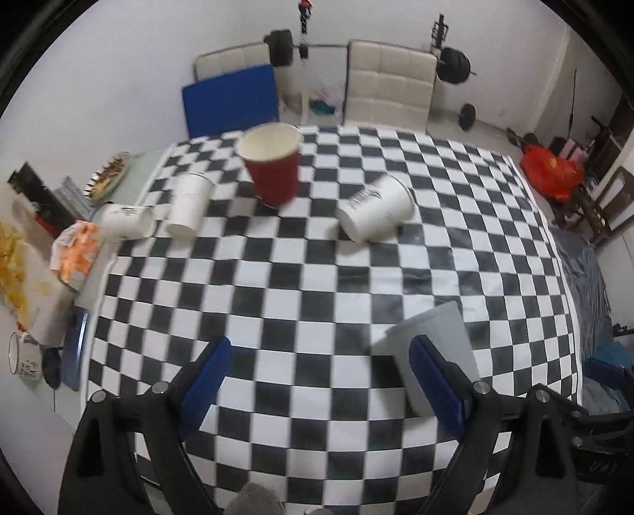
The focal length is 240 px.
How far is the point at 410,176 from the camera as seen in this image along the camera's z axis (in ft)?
1.290

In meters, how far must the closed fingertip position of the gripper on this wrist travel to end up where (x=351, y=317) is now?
0.160

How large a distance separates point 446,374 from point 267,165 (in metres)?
0.277

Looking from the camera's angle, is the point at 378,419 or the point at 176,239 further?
the point at 176,239

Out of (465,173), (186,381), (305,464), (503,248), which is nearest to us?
(186,381)

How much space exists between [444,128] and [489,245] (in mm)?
2069

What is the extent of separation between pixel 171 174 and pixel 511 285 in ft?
2.188

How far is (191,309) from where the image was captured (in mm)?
289

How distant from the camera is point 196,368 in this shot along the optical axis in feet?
0.276

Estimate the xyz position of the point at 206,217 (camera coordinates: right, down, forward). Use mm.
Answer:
(-180, -83, 358)

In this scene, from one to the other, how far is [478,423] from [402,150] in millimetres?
487

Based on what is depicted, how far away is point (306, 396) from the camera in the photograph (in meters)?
0.244

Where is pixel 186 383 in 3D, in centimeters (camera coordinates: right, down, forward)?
(-5.0, 4.3, 7.5)

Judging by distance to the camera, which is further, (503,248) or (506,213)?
(506,213)

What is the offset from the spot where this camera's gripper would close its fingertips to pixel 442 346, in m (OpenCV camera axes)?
(0.112, 0.035, 0.061)

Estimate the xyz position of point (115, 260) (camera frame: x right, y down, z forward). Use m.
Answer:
(-0.365, -0.015, 0.326)

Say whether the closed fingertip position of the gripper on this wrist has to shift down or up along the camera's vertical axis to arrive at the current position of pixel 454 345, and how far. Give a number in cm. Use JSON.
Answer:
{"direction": "down", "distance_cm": 3.6}

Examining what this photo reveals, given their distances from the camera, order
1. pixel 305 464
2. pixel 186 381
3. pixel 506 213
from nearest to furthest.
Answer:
pixel 186 381 → pixel 305 464 → pixel 506 213

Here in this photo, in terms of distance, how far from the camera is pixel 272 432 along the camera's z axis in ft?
0.734

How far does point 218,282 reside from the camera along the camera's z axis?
0.307 metres

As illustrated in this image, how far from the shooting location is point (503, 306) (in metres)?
0.281

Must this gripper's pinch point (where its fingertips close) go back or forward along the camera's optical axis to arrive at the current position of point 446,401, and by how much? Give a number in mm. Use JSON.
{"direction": "back", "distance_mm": 59}

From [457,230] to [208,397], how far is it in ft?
1.267

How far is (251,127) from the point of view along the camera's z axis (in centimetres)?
97.5

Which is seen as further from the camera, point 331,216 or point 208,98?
point 208,98

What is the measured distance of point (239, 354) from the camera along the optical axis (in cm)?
26.5

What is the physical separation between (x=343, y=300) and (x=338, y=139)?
334mm
